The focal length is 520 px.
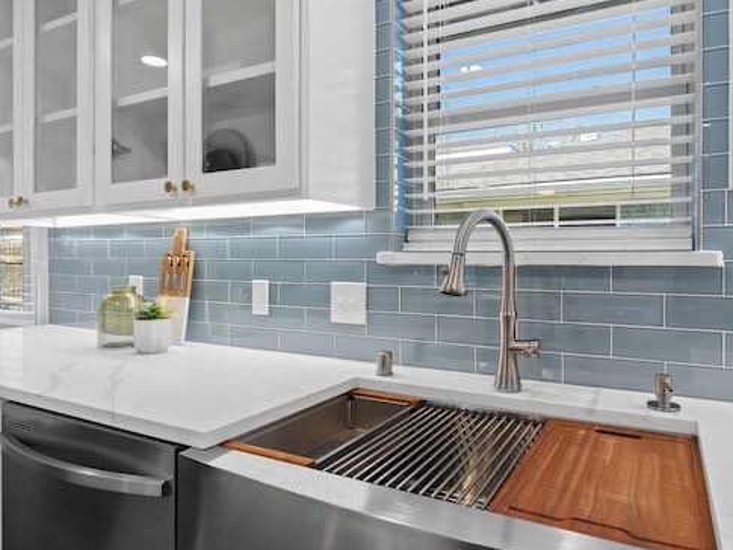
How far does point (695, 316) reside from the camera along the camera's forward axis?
1130mm

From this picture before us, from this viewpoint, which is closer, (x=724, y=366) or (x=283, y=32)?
(x=724, y=366)

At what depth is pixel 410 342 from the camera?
59.3 inches

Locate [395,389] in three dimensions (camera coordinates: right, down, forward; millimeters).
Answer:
(76, 290, 1343)

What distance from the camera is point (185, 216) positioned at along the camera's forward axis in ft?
6.40

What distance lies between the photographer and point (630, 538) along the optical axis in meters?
0.66

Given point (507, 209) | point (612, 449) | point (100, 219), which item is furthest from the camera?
point (100, 219)

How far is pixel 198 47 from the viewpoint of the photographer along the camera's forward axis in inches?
58.1

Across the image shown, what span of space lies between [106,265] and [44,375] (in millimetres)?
966

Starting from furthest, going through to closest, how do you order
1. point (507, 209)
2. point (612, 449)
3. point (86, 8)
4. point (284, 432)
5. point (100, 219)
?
point (100, 219) → point (86, 8) → point (507, 209) → point (284, 432) → point (612, 449)

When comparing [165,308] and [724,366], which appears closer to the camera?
[724,366]

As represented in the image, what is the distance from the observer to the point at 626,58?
1248 mm

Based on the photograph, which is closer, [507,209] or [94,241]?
[507,209]

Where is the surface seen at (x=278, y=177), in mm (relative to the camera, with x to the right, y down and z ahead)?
(-217, -246, 1334)

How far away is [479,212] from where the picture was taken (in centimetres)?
113

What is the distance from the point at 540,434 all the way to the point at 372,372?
530 millimetres

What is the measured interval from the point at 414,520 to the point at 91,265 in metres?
2.11

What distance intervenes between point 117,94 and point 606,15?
1460 mm

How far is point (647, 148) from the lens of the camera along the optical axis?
4.07ft

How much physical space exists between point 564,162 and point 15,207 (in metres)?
1.92

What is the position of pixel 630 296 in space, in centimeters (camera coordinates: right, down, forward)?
(63, 5, 120)

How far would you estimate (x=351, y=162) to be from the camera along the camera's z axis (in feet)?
4.78

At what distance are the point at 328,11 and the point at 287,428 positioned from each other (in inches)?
41.3
